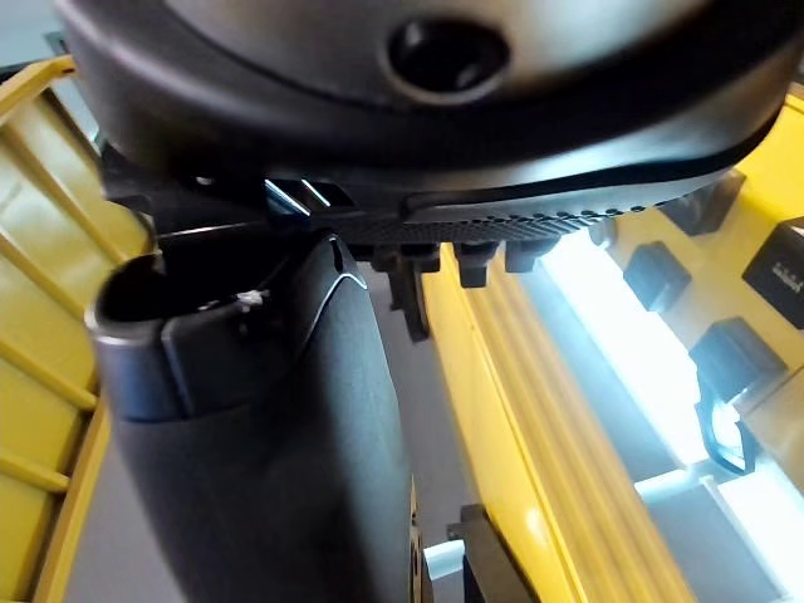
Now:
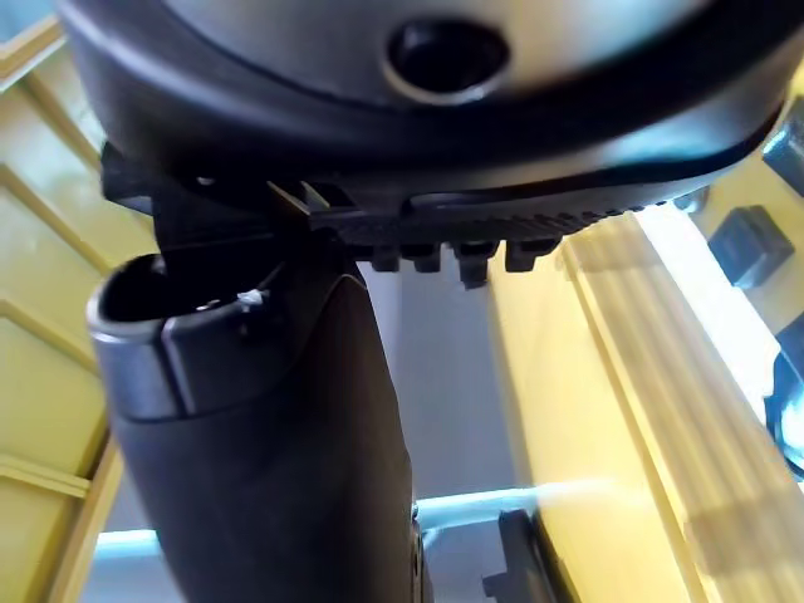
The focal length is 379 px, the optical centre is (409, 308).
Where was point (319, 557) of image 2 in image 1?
on the gripper
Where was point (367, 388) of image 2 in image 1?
on the gripper
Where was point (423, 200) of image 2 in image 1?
on the gripper
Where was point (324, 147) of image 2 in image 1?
on the gripper
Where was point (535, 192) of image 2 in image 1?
on the gripper
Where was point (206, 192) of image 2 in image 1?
on the gripper
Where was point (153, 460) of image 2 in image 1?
on the gripper
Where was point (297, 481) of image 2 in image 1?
on the gripper
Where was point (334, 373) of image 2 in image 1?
on the gripper
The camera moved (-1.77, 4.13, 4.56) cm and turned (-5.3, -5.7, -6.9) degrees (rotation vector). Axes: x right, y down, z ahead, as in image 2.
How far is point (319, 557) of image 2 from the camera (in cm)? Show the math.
Match in image 1: it moves with the camera, so can't triangulate
Depth by eye ≈ 6.4 cm
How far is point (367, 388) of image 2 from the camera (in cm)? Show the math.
Match in image 1: it moves with the camera, so can't triangulate
Depth by eye ≈ 7.0 cm
